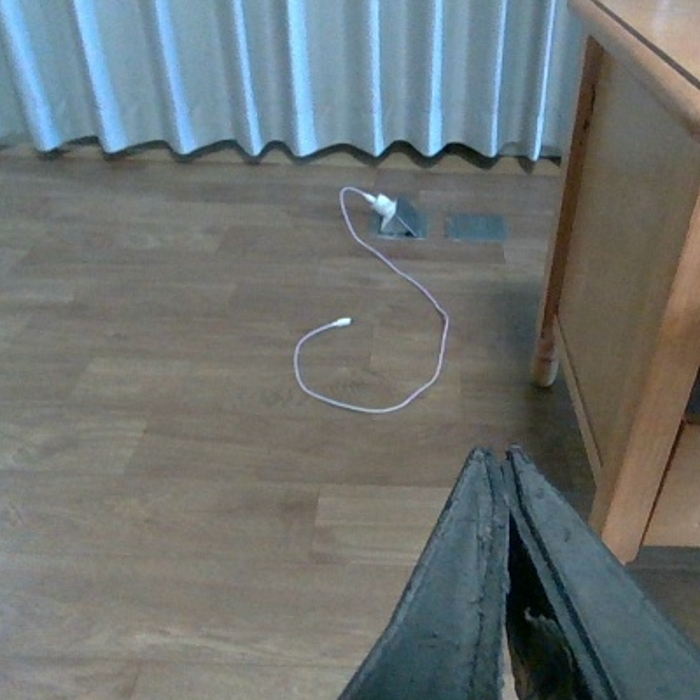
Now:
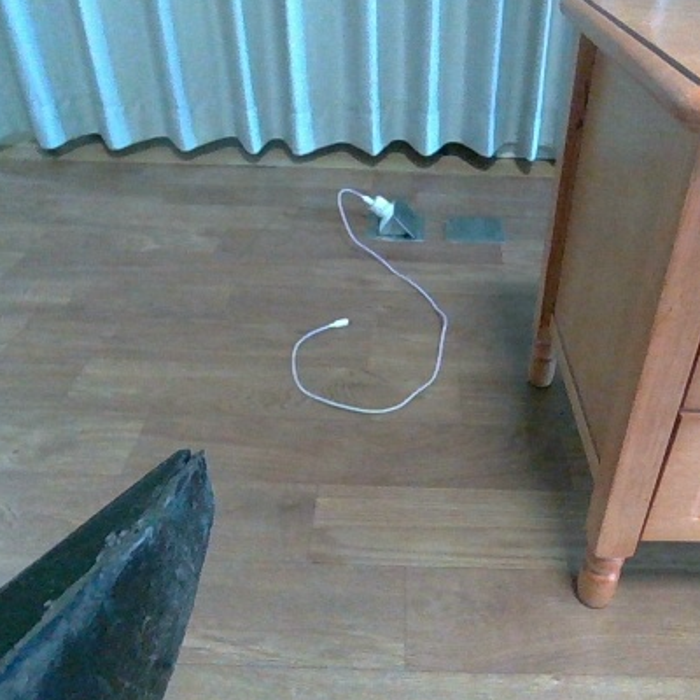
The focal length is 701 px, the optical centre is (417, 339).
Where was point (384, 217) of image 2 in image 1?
[386, 216]
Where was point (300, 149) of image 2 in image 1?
[300, 150]
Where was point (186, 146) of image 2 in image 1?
[184, 149]
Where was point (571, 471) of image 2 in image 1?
[573, 473]
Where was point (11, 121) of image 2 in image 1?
[7, 122]
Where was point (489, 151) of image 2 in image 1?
[491, 151]
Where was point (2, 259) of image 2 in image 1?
[4, 256]
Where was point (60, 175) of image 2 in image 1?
[61, 173]
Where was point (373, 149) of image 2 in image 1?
[375, 150]
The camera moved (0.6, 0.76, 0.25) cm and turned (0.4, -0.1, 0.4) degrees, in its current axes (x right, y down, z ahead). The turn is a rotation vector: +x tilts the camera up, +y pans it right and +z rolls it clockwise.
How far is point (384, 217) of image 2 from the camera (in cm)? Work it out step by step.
Same point in image 1: (386, 216)
Lens distortion: small
With the camera's turn undone = (386, 216) rotated by (-0.4, 0.1, -0.4) degrees = (386, 221)
Disparity in y = 221 − 217 = 4 px, too small to triangulate
Depth ≈ 144.1 cm
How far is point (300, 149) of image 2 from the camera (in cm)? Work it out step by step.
Same point in image 1: (300, 150)
Lens distortion: small
With the camera's turn undone = (300, 150) rotated by (-0.4, 0.1, -0.4) degrees = (300, 156)
Disparity in y = 156 − 149 = 7 px, too small to triangulate
Depth ≈ 171.7 cm
